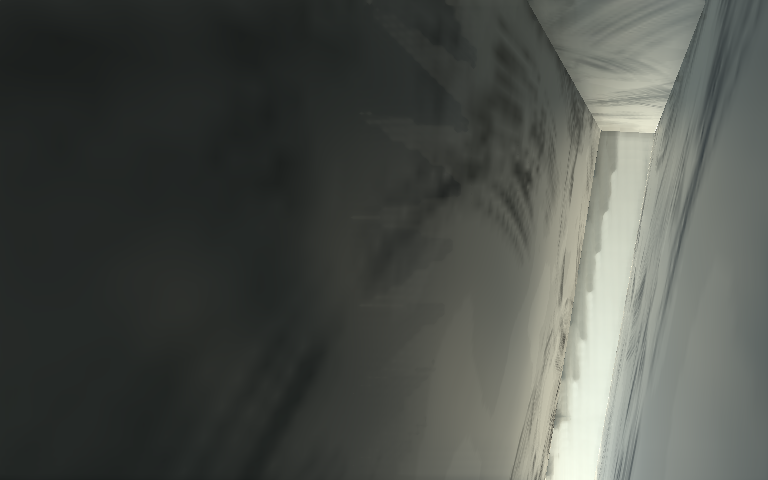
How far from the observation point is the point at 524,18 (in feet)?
1.674

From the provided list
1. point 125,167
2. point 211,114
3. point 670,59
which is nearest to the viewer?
point 125,167

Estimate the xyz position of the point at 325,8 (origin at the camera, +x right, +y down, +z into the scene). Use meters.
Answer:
(-0.024, -0.097, 0.208)

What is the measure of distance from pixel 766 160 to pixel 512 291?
0.547 meters

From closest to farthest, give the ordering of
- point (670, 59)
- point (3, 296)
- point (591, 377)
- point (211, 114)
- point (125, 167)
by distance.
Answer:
point (3, 296) → point (125, 167) → point (211, 114) → point (670, 59) → point (591, 377)

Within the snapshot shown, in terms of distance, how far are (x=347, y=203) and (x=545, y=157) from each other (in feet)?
1.908

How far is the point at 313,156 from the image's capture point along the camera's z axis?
0.710 feet

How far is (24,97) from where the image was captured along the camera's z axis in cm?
11.3

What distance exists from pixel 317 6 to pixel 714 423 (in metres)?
0.206

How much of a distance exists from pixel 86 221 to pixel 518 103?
492 millimetres

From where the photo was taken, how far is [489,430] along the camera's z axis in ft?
2.257

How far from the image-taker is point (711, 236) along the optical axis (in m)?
0.219

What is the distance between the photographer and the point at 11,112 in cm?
11.1

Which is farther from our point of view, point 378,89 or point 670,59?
point 670,59

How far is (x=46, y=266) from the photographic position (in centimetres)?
12.3

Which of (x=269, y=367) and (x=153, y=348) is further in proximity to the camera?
(x=269, y=367)

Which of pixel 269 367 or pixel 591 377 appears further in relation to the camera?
pixel 591 377

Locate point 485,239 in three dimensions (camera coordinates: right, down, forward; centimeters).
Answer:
(10.3, -0.1, 50.6)

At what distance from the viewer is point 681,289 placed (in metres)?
0.289

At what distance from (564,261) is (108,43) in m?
1.244

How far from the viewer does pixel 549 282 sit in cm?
104.0

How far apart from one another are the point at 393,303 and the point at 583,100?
94.2cm

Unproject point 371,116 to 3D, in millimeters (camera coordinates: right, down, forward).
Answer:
(-6, -64, 257)
